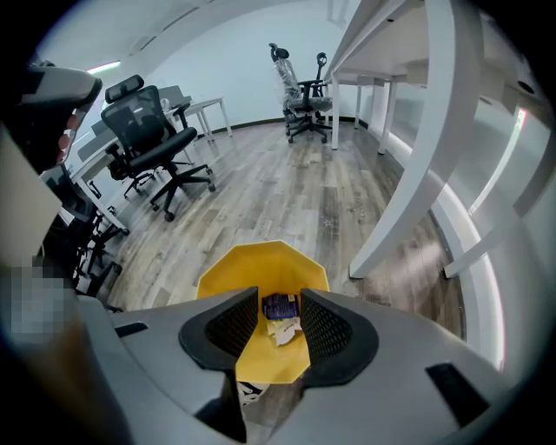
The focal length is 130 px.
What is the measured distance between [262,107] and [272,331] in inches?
131.71

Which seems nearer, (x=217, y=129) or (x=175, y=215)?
(x=175, y=215)

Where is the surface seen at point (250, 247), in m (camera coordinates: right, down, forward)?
(-0.050, 0.041, 0.234)

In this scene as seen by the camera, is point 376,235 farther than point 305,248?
No

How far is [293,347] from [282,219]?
0.518 meters

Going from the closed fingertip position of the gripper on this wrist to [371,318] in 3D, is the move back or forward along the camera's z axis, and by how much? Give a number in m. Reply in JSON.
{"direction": "back", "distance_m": 0.053}

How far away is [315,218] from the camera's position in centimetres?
62.6

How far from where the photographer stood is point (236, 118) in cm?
245.9

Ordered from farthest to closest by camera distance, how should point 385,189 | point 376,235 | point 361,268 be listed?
point 385,189, point 361,268, point 376,235

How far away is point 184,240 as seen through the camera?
0.665 meters

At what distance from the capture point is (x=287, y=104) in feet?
3.685

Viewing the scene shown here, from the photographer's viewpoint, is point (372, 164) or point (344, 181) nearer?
point (344, 181)

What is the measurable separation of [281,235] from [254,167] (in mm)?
781

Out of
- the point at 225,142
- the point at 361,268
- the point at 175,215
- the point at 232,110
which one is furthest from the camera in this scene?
the point at 232,110

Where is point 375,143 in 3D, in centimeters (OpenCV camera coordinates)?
(114.9, -95.9, 120.1)

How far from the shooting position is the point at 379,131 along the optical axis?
1.312 metres

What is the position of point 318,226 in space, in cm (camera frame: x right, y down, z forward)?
(18.5, 0.7, 59.5)

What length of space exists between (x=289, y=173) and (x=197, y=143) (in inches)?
115.71

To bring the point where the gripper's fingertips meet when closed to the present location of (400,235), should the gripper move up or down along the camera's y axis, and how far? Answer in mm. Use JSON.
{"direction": "up", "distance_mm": 33}

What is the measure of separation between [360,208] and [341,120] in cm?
261.9

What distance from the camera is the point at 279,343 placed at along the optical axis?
283 mm

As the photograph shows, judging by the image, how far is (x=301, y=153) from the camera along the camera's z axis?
1.148 metres

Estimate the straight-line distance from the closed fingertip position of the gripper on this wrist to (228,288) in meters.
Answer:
0.188

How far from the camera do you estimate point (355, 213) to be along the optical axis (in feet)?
1.998

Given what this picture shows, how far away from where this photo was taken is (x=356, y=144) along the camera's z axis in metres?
1.190

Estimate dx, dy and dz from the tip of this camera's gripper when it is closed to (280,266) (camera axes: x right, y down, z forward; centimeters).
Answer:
(1.1, 4.0, 18.0)

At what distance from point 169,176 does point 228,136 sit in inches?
55.58
